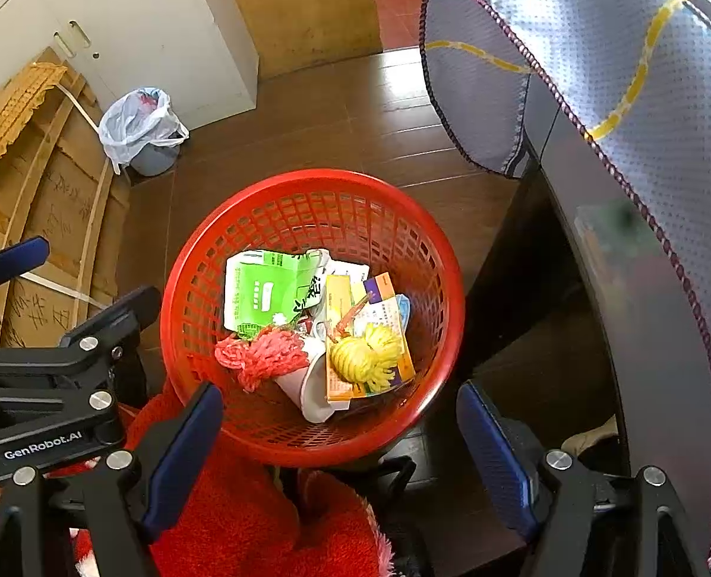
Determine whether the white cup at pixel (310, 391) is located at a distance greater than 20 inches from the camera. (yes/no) No.
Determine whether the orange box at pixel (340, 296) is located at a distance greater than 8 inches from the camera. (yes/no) Yes.
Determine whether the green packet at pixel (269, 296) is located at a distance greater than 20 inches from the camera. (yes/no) No.
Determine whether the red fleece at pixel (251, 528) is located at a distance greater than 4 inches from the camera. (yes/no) Yes.
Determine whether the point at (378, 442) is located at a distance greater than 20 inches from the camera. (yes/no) No.
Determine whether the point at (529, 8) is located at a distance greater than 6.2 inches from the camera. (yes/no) No.
